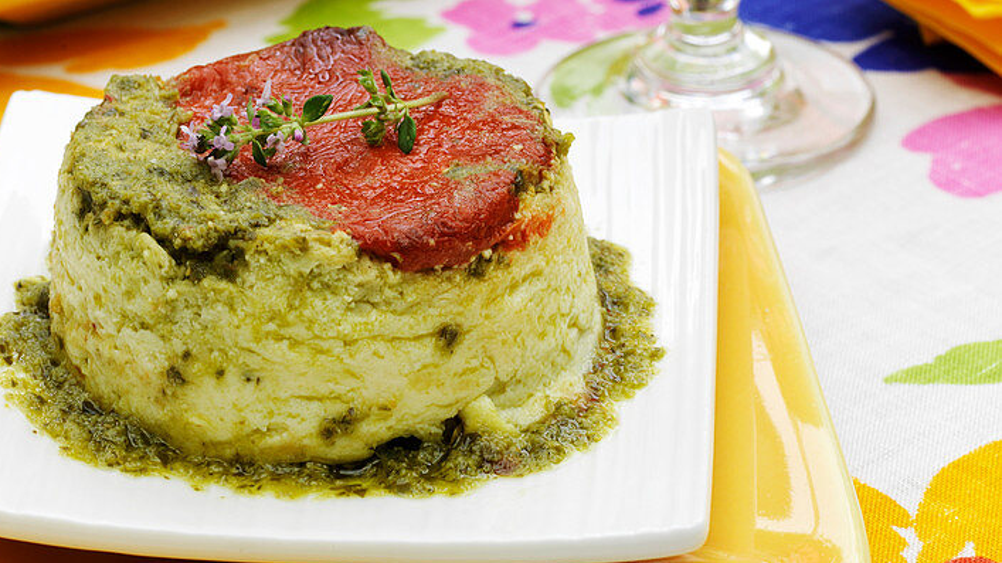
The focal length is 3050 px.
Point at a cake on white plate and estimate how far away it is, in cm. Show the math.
Position in the image: (321, 257)
Edges: (50, 257), (587, 257)
Span in pixels = 587 - 50 = 537 px
Actual span ~ 8.7 cm
Depth = focal length * actual span / span in pixels = 3050 * 8.7 / 537 = 49.4 cm
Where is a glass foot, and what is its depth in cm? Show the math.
Position in the image: (743, 118)
Edges: (544, 77), (868, 118)
Span in pixels = sqrt((868 - 544)**2 + (118 - 77)**2) = 327 px
Actual span ~ 6.7 cm
Depth = focal length * actual span / span in pixels = 3050 * 6.7 / 327 = 62.5 cm
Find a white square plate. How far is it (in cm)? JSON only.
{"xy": [224, 522], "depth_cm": 47.1}
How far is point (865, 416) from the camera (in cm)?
53.8
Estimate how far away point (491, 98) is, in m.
0.519
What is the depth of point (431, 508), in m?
0.475
